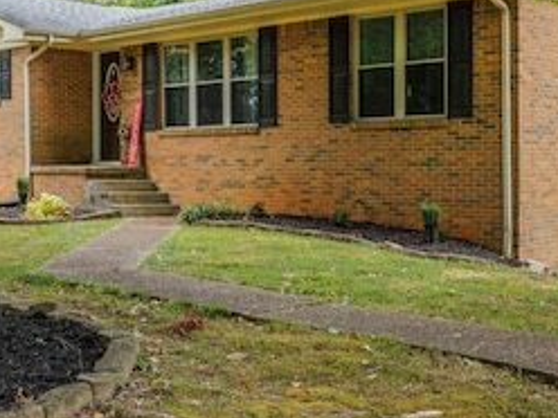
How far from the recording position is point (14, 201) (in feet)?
48.6

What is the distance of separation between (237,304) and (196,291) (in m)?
0.62

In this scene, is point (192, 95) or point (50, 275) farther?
point (192, 95)

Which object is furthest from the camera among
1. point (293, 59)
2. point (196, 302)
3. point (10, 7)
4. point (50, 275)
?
point (10, 7)

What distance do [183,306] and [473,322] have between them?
2.06m

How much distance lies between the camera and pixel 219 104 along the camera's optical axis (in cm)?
1295

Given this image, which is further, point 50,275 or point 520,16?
point 520,16

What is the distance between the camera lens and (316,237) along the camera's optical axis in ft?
33.4

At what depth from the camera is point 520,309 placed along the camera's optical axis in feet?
20.6

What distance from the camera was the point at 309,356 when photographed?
4.77 metres

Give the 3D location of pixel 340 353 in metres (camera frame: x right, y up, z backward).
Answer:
(0.36, -0.83, -4.81)

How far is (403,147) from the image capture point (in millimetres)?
10732

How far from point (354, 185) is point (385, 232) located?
1.00m

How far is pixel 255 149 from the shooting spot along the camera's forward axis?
12.3 metres

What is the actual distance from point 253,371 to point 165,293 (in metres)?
2.20

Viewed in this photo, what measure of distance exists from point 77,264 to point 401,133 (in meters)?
4.69

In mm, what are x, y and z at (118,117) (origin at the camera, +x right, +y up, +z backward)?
(-2960, 1690, -15061)

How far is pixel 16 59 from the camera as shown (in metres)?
15.1

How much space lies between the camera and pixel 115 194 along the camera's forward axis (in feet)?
43.6

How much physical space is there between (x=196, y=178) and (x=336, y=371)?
900cm

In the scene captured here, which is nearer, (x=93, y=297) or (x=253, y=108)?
(x=93, y=297)

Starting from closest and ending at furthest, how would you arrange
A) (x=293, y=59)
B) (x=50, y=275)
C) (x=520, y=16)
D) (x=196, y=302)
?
(x=196, y=302), (x=50, y=275), (x=520, y=16), (x=293, y=59)

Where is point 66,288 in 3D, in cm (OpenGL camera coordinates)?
(-176, -65, -686)
